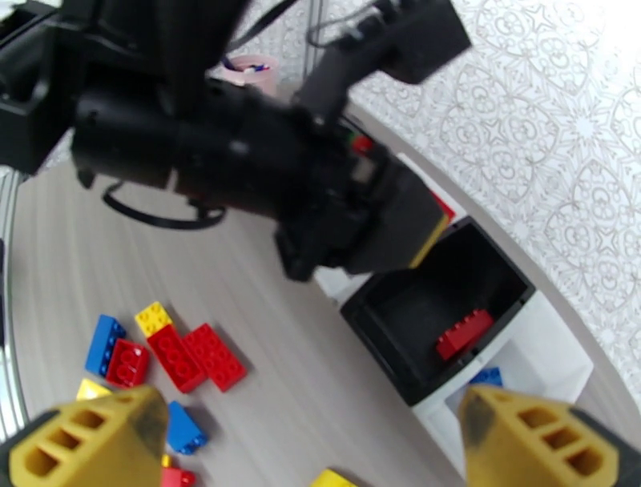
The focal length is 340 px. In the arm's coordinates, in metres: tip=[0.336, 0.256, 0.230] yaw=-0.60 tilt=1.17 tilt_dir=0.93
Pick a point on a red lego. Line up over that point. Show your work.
Red lego: at (205, 345)
Going straight down, the gripper lands at: (297, 455)
Gap right in the image ≈ -0.090 m
Gap up in the image ≈ 0.100 m
Image right, in the arm's axes = (cos(yaw), sin(yaw)) = (cos(-0.60), sin(-0.60)) = (0.825, -0.565)
Image up, in the arm's axes = (-sin(yaw), cos(yaw)) = (0.565, 0.825)
Move = gap right × image right + gap up × image up = -0.090 × (0.825, -0.565) + 0.100 × (0.565, 0.825) = (-0.018, 0.133) m
Goal = tip + move = (0.336, 0.256) + (-0.018, 0.133) = (0.318, 0.389) m
Distance to move = √((-0.018)² + 0.133²) = 0.134 m
Lined up before moving (within 0.02 m)? 0.134 ≥ 0.02, so no
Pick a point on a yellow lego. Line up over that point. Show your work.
Yellow lego: at (152, 318)
Going straight down, the gripper lands at: (297, 455)
Gap right in the image ≈ -0.152 m
Gap up in the image ≈ 0.121 m
Image right, in the arm's axes = (cos(yaw), sin(yaw)) = (cos(-0.60), sin(-0.60)) = (0.825, -0.565)
Image up, in the arm's axes = (-sin(yaw), cos(yaw)) = (0.565, 0.825)
Move = gap right × image right + gap up × image up = -0.152 × (0.825, -0.565) + 0.121 × (0.565, 0.825) = (-0.057, 0.186) m
Goal = tip + move = (0.336, 0.256) + (-0.057, 0.186) = (0.279, 0.442) m
Distance to move = √((-0.057)² + 0.186²) = 0.195 m
Lined up before moving (within 0.02 m)? 0.195 ≥ 0.02, so no
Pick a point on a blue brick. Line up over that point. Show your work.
Blue brick: at (107, 332)
Going straight down, the gripper lands at: (297, 455)
Gap right in the image ≈ -0.195 m
Gap up in the image ≈ 0.093 m
Image right, in the arm's axes = (cos(yaw), sin(yaw)) = (cos(-0.60), sin(-0.60)) = (0.825, -0.565)
Image up, in the arm's axes = (-sin(yaw), cos(yaw)) = (0.565, 0.825)
Move = gap right × image right + gap up × image up = -0.195 × (0.825, -0.565) + 0.093 × (0.565, 0.825) = (-0.108, 0.187) m
Goal = tip + move = (0.336, 0.256) + (-0.108, 0.187) = (0.228, 0.443) m
Distance to move = √((-0.108)² + 0.187²) = 0.216 m
Lined up before moving (within 0.02 m)? 0.216 ≥ 0.02, so no
